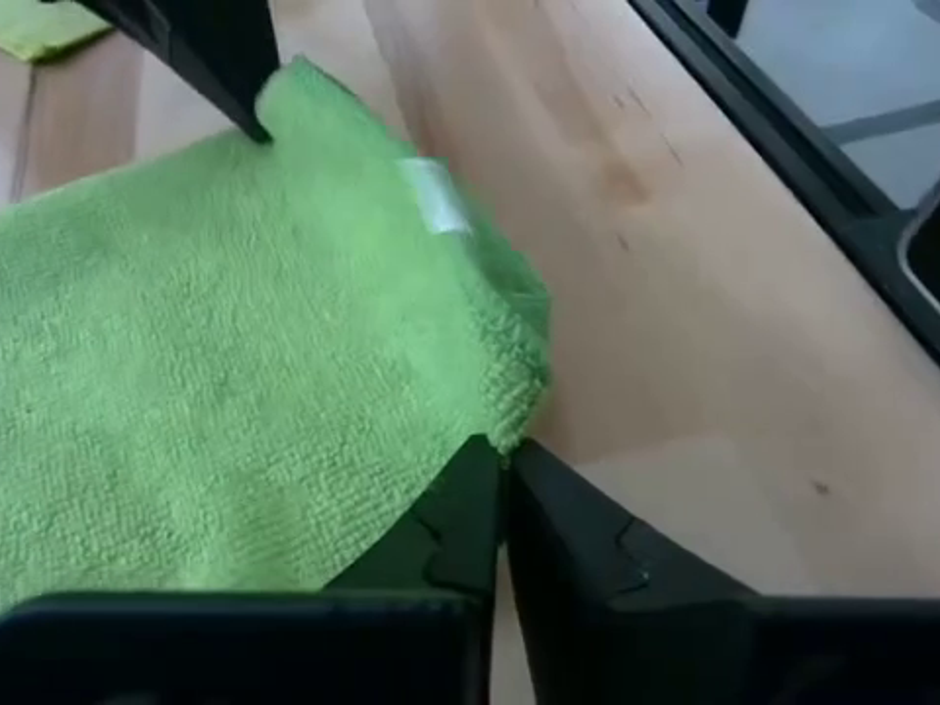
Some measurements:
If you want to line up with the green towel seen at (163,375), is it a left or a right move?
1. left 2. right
1
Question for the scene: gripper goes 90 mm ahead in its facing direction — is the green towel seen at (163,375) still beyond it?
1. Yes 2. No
2
